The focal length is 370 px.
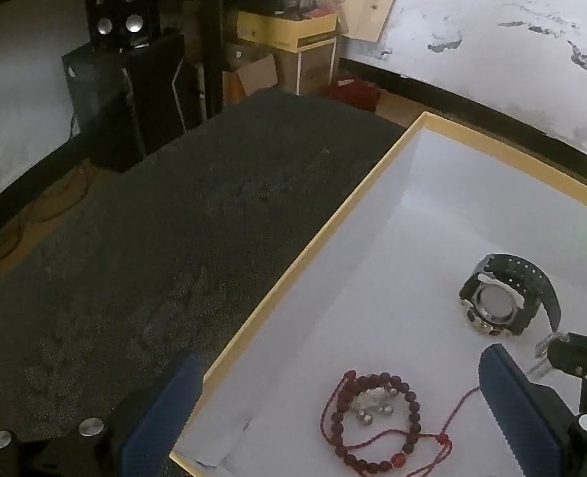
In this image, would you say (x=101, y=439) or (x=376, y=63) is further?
(x=376, y=63)

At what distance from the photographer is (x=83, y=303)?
0.892 ft

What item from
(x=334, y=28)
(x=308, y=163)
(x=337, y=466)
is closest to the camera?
(x=337, y=466)

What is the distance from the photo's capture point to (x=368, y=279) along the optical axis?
0.295 m

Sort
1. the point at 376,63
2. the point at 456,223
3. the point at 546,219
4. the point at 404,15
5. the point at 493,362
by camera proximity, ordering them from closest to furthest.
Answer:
the point at 493,362
the point at 546,219
the point at 456,223
the point at 404,15
the point at 376,63

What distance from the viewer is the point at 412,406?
0.216 metres

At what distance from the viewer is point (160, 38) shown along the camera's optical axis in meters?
0.823

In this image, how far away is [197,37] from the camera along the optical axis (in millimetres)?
907

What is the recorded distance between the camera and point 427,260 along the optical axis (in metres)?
0.310

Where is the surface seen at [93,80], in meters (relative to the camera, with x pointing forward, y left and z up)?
(0.843, 0.572, 0.440)

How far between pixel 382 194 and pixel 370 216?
0.020m

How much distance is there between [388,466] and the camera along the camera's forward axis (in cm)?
18.8

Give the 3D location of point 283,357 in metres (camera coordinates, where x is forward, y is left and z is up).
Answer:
(0.226, 0.007, -0.076)

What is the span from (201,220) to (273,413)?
19.2 centimetres

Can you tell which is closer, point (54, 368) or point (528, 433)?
point (528, 433)

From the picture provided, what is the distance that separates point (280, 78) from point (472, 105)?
2.750 feet

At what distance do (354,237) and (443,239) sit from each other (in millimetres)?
126

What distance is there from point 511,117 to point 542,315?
139.2 centimetres

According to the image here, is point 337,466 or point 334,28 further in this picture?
point 334,28

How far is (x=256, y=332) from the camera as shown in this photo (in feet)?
0.531

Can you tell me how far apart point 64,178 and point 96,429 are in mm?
1300

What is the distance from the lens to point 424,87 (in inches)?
57.22

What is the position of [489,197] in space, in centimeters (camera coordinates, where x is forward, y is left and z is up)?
(29.7, -17.8, 3.9)
